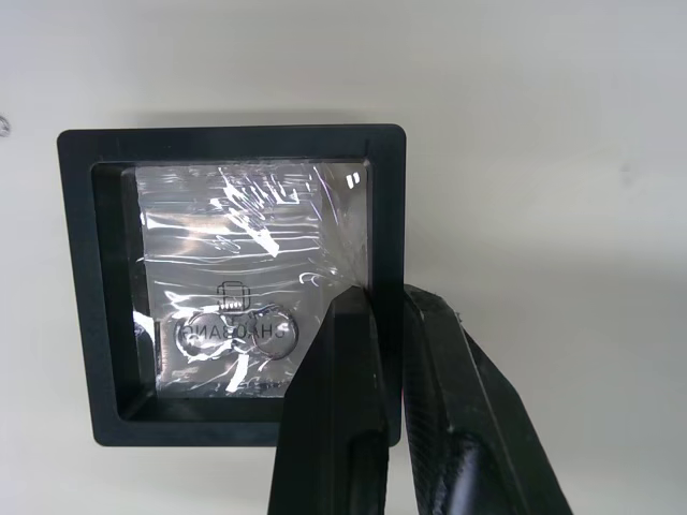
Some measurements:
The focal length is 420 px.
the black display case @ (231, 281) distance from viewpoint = 0.096 metres
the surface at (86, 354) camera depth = 0.089 metres
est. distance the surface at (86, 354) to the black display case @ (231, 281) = 0.034 metres
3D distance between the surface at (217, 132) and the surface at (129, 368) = 0.056 metres
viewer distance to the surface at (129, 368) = 0.094 metres
